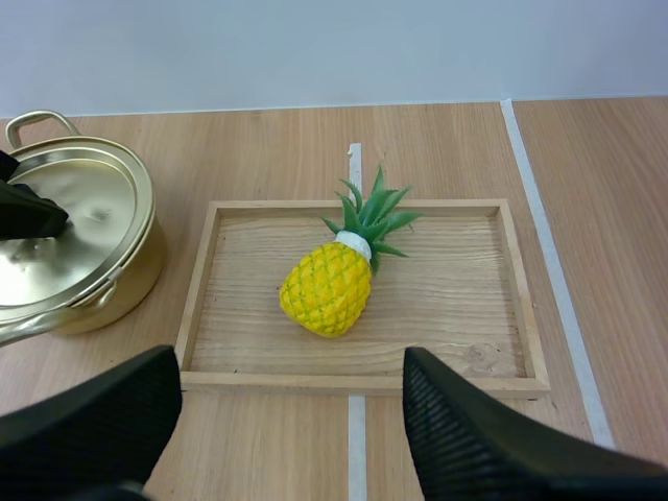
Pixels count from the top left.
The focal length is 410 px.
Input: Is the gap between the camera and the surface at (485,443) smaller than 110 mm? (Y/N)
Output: Y
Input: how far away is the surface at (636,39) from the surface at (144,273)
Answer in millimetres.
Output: Estimated: 487 mm.
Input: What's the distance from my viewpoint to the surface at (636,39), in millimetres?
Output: Estimated at 377 mm.
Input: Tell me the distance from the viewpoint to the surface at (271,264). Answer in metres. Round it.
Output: About 0.34 m.
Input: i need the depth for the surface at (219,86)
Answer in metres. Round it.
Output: About 0.43 m from the camera.
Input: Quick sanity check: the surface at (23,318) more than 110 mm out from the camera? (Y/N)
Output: Y
